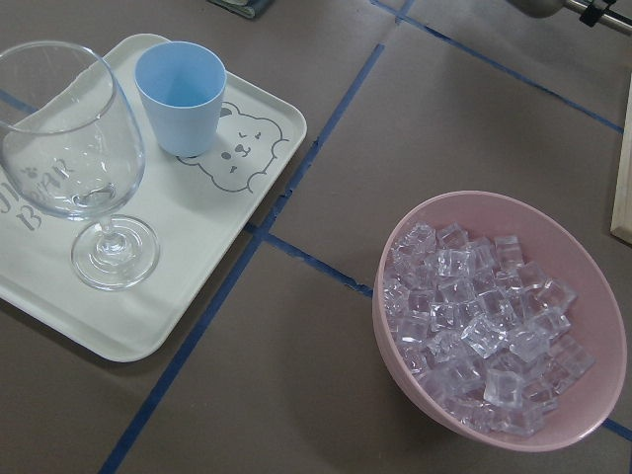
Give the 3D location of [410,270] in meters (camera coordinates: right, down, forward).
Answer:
(0.076, 0.025, 0.373)

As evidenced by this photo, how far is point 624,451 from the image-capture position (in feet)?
1.346

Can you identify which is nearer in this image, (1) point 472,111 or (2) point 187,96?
(2) point 187,96

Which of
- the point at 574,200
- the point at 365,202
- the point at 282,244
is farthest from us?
the point at 574,200

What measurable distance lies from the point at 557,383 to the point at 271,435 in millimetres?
232

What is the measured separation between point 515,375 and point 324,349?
6.03 inches

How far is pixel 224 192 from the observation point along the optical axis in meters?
0.443

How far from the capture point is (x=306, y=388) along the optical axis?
378 mm

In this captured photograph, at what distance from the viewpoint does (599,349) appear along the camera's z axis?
366 mm

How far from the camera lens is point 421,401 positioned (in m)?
0.312

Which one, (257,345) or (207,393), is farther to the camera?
(257,345)

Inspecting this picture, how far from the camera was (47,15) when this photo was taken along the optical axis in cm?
49.8

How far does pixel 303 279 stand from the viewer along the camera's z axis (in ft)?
1.380

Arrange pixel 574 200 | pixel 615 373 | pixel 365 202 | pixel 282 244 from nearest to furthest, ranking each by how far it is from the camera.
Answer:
pixel 615 373, pixel 282 244, pixel 365 202, pixel 574 200

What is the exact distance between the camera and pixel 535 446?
11.83 inches

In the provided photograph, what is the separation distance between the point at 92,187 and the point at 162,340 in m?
0.149

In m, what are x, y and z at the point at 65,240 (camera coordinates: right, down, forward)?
(-0.213, 0.001, 0.391)

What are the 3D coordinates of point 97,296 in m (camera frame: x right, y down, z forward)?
(-0.179, 0.047, 0.375)

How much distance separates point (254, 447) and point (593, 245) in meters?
0.421

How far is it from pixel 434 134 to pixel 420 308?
9.95 inches

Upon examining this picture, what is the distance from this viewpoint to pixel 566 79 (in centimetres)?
63.7

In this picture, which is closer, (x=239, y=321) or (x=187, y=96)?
(x=239, y=321)

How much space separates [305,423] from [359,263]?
0.502ft
